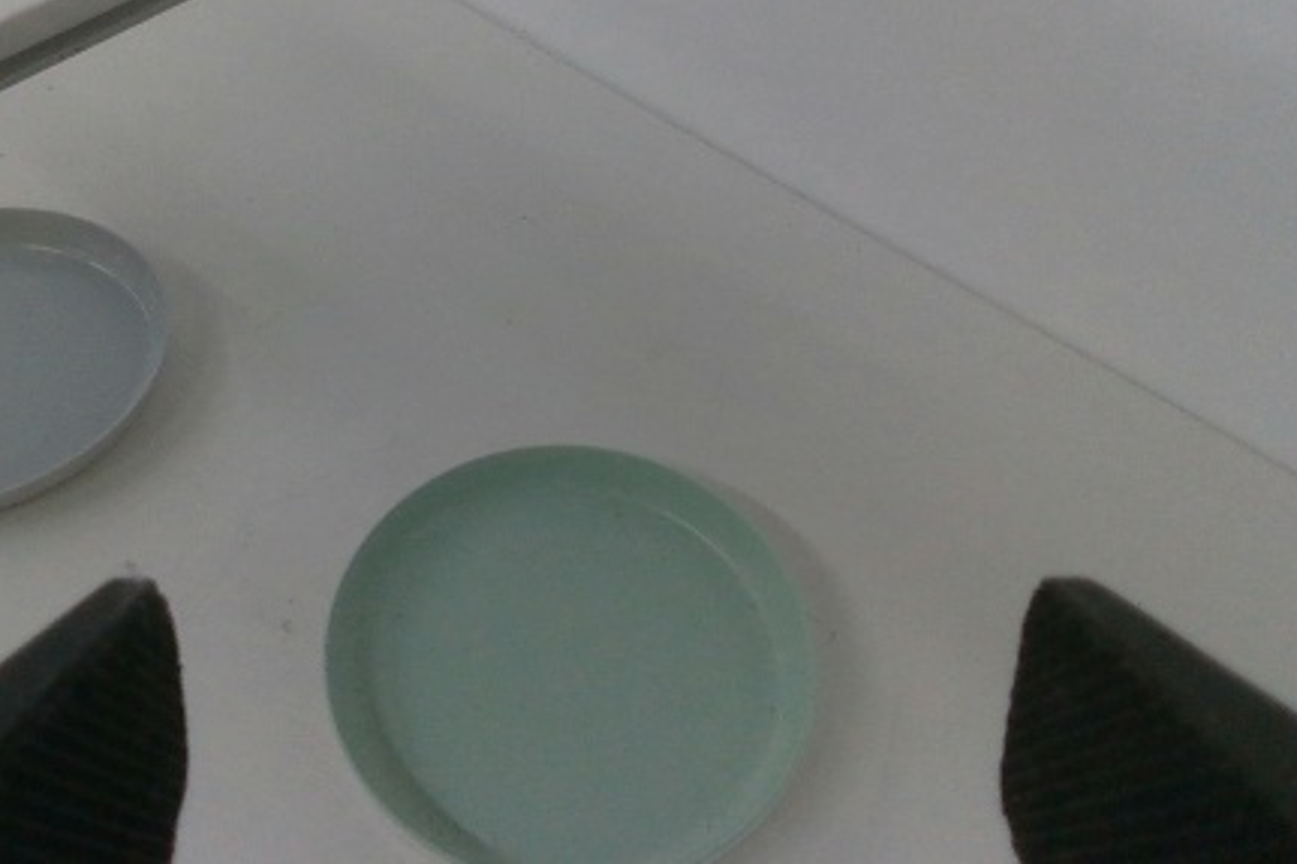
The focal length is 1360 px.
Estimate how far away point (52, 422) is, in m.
0.61
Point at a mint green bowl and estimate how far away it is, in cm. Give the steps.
Position in the image: (570, 651)
Edge pixels: (326, 654), (814, 654)
Size in pixels = 814 - 326 = 488 px
Physical size: about 18.9 cm
Depth = focal length * physical size / size in pixels = 1360 * 18.9 / 488 = 52.7 cm
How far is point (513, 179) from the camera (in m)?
0.73
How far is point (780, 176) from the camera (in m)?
0.74
